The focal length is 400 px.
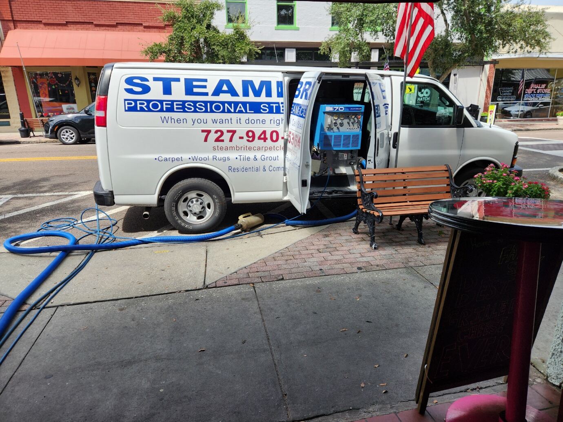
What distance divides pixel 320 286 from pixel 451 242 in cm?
223

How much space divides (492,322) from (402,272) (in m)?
2.14

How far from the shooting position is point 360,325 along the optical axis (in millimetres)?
3576

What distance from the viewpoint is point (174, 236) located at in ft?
18.7

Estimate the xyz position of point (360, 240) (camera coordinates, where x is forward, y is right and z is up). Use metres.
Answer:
(5.59, 1.09, -0.41)

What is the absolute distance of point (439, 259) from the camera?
4949 mm

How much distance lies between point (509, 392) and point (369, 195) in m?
3.32

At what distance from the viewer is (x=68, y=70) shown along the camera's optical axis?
63.9 feet

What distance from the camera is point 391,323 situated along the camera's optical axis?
362 centimetres

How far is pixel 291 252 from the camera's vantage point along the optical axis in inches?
205

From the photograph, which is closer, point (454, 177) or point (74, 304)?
point (74, 304)

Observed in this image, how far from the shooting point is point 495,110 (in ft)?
78.6

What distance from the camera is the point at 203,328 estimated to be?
3.56 m

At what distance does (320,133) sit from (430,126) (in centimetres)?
169

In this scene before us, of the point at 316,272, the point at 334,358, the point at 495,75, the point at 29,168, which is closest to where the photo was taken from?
the point at 334,358

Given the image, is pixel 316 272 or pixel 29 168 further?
pixel 29 168

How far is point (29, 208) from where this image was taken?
23.6ft

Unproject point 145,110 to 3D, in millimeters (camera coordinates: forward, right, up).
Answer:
(5223, -1756, 1301)

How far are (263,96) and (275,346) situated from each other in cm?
345

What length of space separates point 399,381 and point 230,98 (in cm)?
399

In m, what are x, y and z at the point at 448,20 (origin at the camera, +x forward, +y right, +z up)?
(20.64, 8.54, 9.72)

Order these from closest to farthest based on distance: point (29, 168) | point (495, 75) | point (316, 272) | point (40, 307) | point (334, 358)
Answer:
1. point (334, 358)
2. point (40, 307)
3. point (316, 272)
4. point (29, 168)
5. point (495, 75)

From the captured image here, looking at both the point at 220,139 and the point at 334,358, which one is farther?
the point at 220,139
